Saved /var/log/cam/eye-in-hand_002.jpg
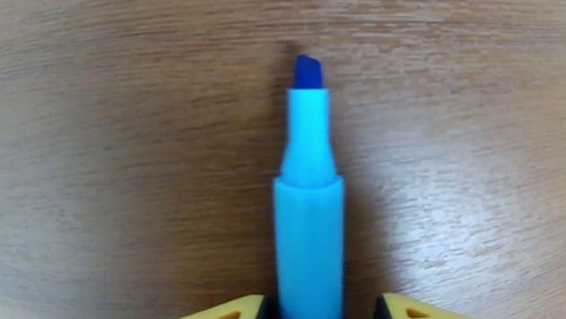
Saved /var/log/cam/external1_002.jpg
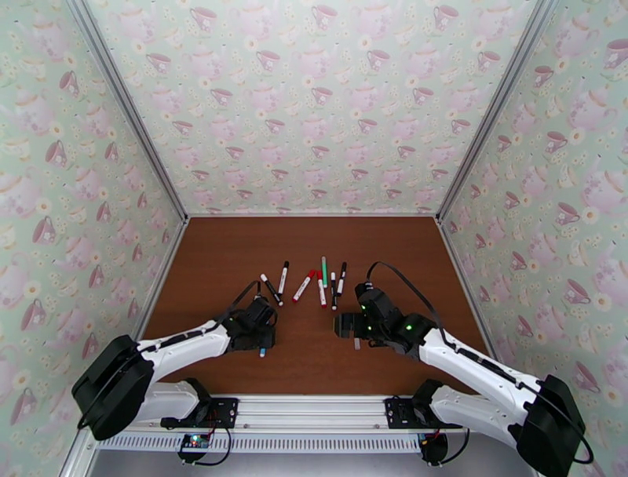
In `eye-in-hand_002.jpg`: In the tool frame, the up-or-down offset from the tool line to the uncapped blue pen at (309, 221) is three centimetres up.
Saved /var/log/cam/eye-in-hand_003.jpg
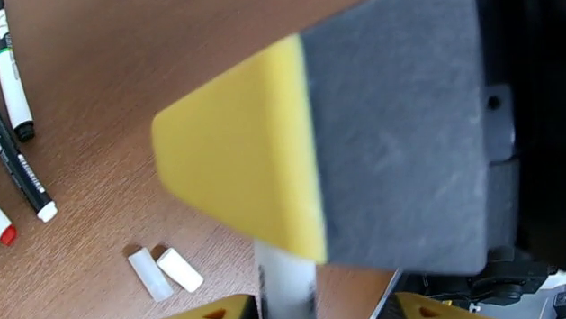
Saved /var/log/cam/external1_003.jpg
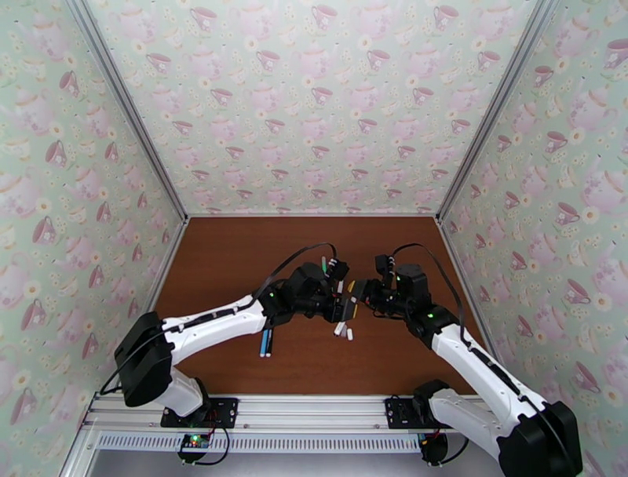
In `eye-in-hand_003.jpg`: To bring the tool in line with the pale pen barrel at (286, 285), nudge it left.
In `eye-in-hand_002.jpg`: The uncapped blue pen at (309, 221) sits seven centimetres from the camera.
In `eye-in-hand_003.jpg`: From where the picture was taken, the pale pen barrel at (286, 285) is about eight centimetres away.
